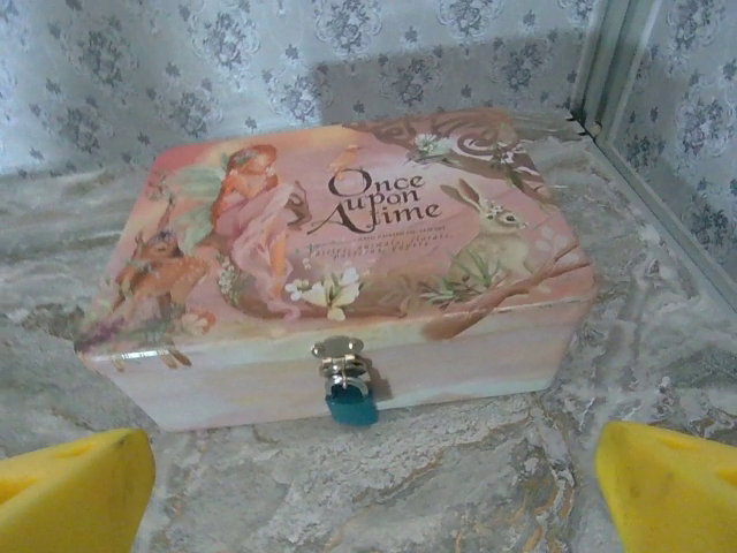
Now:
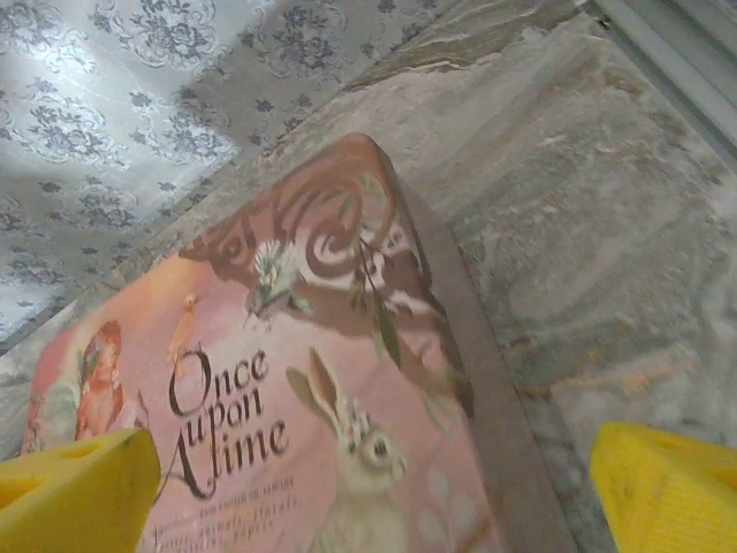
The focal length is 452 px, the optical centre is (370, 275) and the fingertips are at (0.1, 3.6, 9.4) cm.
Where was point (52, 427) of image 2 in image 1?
[186, 187]
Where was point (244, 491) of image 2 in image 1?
[402, 230]
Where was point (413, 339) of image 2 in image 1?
[532, 183]
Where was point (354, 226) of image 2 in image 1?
[493, 139]
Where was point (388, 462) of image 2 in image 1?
[516, 223]
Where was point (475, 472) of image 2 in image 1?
[568, 229]
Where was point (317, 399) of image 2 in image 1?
[465, 198]
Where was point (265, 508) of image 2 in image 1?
[421, 237]
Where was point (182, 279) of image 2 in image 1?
[345, 137]
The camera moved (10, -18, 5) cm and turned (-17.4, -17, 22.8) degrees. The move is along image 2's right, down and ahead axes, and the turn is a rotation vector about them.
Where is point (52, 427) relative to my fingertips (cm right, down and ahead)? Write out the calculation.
Match in image 1: (186, 187)
Lens distortion: small
Without the rotation = (186, 187) rotated by (17.4, 17, -22.8) degrees = (272, 104)
Disparity in y = 104 - 427 = -323 px
Pixels from centre = 104 - 275 = -171 px
Depth = (focal length * move down - pixels from centre * move ahead) / disparity = (452 * (-18) - (-171) * 5) / (-323) = (-8136 - (-855)) / (-323) = -7281 / (-323) = 22.5 cm
Right of the camera: about -16.1 cm
Down from the camera: about 7.7 cm
Offset = (right, down, depth) - fingertips = (-16.1, 7.7, 22.5) - (0.1, 3.6, 9.4) = (-16.2, 4.1, 13.1) cm
Between the fingers? no
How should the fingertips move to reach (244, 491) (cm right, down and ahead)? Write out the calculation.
Match in image 1: (402, 230)
Lens distortion: small
Without the rotation = (402, 230) rotated by (17.4, 17, -22.8) degrees = (496, 37)
Disparity in y = 37 - 491 = -454 px
Pixels from centre = 37 - 275 = -238 px
Depth = (focal length * move down - pixels from centre * move ahead) / disparity = (452 * (-18) - (-238) * 5) / (-454) = (-8136 - (-1190)) / (-454) = -6946 / (-454) = 15.3 cm
Right of the camera = (x - centre x) * depth / focal length = (244 - 370) * 15.3 / 452 = -4.3 cm
Down from the camera = (y - centre y) * depth / focal length = (491 - 275) * 15.3 / 452 = 7.3 cm
Offset = (right, down, depth) - fingertips = (-4.3, 7.3, 15.3) - (0.1, 3.6, 9.4) = (-4.4, 3.7, 5.9) cm
Between the fingers? no
